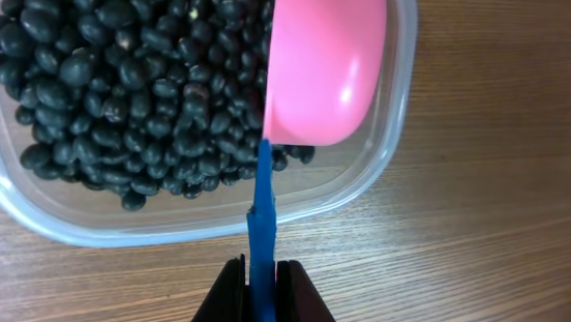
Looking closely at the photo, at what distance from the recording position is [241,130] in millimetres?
149

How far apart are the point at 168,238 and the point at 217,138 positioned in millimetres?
47

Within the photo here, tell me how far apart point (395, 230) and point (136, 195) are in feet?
0.72

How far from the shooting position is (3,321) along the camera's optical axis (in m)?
0.20

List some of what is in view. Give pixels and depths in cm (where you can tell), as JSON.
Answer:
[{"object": "clear tub", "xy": [384, 165]}, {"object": "pink scoop", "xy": [324, 56], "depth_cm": 10.9}, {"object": "black pellets", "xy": [115, 82], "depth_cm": 11.7}]

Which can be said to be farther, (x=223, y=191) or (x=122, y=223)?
(x=223, y=191)

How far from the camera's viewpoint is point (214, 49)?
131 mm

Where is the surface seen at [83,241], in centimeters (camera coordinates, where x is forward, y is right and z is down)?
(12.3, -7.7, 3.1)

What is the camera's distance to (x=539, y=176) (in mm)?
323

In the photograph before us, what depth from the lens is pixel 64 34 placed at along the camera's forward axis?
0.345ft

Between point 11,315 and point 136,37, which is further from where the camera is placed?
point 11,315

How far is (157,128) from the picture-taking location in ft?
0.41

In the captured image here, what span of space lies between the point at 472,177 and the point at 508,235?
10.0 centimetres

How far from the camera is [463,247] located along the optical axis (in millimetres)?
328

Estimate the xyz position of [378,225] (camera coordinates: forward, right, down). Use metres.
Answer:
(0.277, 0.074, 0.052)

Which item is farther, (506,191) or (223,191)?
(506,191)

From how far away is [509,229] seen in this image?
1.116ft
